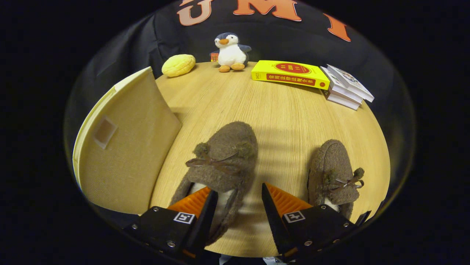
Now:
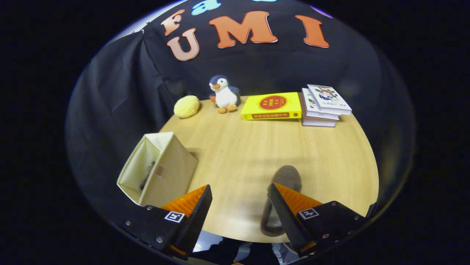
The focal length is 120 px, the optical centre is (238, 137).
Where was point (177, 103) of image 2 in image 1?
[168, 60]
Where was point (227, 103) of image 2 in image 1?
[232, 61]
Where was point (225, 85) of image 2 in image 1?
[235, 42]
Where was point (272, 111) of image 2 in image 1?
[294, 74]
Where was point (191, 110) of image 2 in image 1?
[183, 67]
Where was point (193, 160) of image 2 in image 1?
[172, 122]
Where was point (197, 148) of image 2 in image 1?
[183, 107]
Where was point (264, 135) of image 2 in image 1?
[284, 99]
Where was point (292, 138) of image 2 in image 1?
[319, 109]
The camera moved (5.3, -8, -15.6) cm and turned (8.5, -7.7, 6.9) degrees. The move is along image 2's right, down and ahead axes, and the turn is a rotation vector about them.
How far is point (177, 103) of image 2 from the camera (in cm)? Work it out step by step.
Match in image 1: (168, 60)
Lens distortion: too large to triangulate
Depth by eye ≈ 62.2 cm
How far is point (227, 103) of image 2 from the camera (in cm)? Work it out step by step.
Match in image 1: (232, 61)
Lens distortion: too large to triangulate
Depth by eye ≈ 59.0 cm
